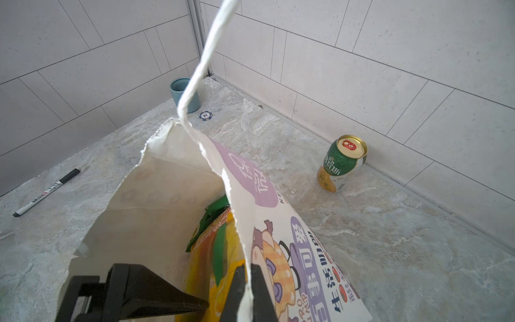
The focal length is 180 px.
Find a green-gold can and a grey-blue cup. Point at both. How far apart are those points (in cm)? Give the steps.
Green-gold can: at (346, 156), depth ≈ 32.4 cm
Grey-blue cup: at (177, 86), depth ≈ 55.8 cm
Gap in the image plane ≈ 45.2 cm
Depth gap = 55.8 - 32.4 = 23.4 cm
Distance = √(gap in the image plane² + depth gap²) = √(45.2² + 23.4²) = 50.9 cm
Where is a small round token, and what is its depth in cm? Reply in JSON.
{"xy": [206, 115], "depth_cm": 56.6}
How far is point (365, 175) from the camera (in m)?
0.43
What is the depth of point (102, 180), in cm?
45.1
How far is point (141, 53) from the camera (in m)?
0.55
